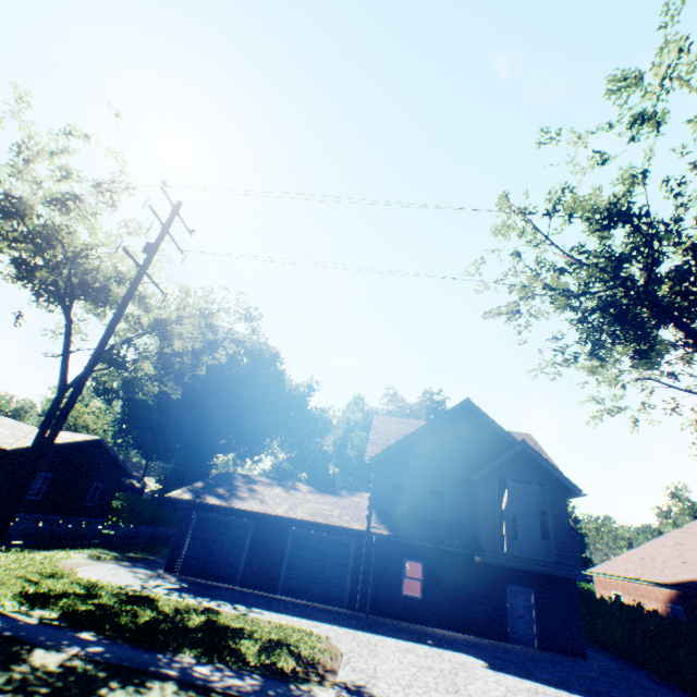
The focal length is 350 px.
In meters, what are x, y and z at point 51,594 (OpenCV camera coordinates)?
(-9.59, 7.93, 11.26)

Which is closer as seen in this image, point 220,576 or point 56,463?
point 220,576

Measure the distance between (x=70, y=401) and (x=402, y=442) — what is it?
51.0 feet

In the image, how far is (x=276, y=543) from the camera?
59.8ft

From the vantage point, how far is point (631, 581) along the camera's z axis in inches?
804

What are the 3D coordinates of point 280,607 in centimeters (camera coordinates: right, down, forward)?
(-291, 1105, 1488)

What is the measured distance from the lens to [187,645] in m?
9.02

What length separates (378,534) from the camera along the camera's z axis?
17047 mm

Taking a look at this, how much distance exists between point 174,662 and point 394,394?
5747 cm

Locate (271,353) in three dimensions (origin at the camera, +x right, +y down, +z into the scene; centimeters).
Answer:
(-1119, 71, 5078)

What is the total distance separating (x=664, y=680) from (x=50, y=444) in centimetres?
2334

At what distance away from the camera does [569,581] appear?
16547 mm

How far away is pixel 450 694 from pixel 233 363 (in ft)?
137

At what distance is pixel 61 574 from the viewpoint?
13680mm

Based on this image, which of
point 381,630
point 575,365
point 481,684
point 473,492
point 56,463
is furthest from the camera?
point 56,463

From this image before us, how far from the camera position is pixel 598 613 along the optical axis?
18.5 meters

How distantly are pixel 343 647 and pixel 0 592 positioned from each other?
421 inches

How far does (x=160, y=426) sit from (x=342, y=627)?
3322 centimetres

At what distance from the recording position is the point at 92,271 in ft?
58.5

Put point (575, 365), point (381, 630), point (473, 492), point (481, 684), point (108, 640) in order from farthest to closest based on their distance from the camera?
point (575, 365) → point (473, 492) → point (381, 630) → point (481, 684) → point (108, 640)

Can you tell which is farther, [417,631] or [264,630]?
[417,631]

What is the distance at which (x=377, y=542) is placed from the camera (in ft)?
58.7

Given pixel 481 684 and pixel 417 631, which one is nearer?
pixel 481 684
